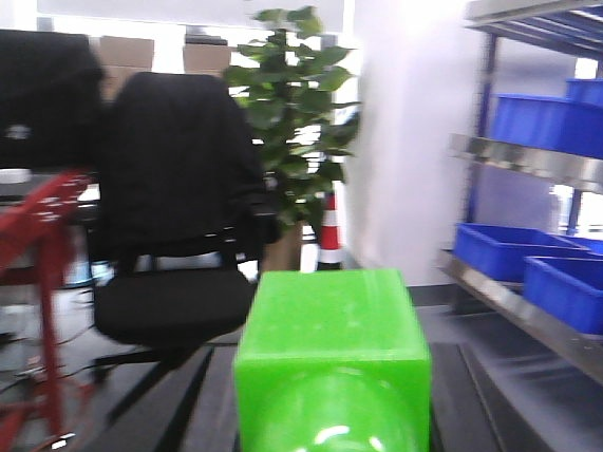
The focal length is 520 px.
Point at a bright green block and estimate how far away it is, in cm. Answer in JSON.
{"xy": [330, 317], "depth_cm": 9.1}
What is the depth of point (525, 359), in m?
2.21
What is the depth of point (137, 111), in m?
1.70
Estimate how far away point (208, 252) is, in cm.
193.1
